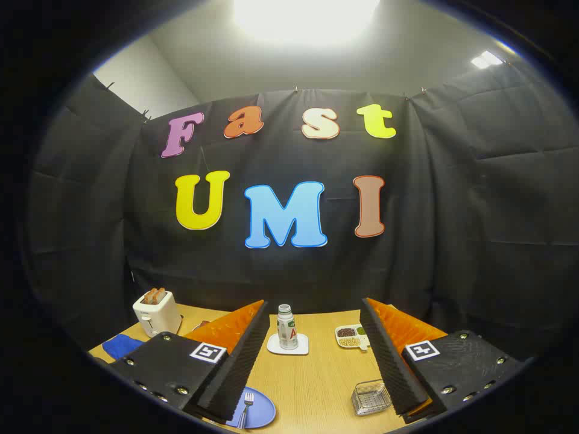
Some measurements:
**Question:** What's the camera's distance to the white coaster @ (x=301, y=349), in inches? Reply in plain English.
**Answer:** From where the picture was taken, the white coaster @ (x=301, y=349) is about 19.8 in away.

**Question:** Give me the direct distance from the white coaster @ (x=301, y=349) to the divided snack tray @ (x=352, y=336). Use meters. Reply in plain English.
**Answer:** From the white coaster @ (x=301, y=349) to the divided snack tray @ (x=352, y=336) it is 0.186 m.

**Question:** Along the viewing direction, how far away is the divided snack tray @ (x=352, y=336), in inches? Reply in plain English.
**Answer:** Looking through the camera, the divided snack tray @ (x=352, y=336) is about 21.3 in away.

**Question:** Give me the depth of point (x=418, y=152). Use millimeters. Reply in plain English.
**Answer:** The camera is separated from point (x=418, y=152) by 776 mm.

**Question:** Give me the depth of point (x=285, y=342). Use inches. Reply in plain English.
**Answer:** Relative to the camera, point (x=285, y=342) sits at a depth of 20.0 in.

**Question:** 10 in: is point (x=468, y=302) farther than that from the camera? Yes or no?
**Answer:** yes

